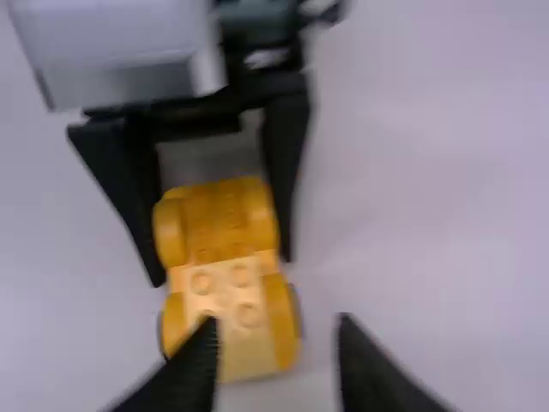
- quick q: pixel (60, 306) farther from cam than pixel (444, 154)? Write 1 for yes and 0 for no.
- 0
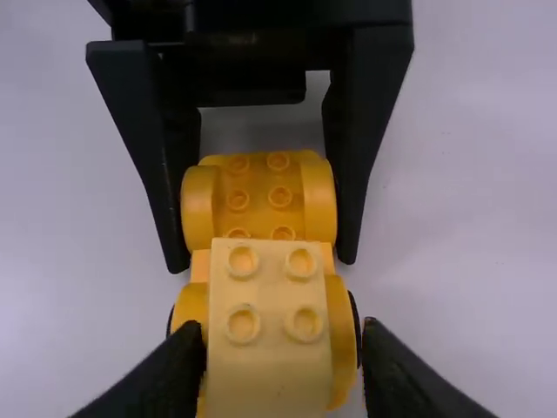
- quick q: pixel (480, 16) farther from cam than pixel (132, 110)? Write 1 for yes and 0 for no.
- 1
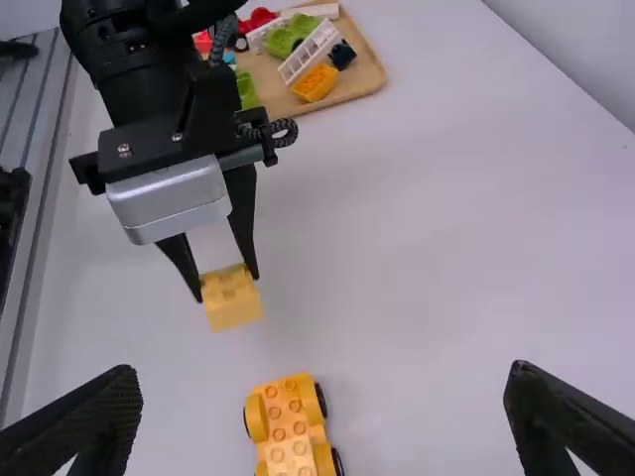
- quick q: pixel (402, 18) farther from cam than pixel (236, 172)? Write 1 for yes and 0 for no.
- 1
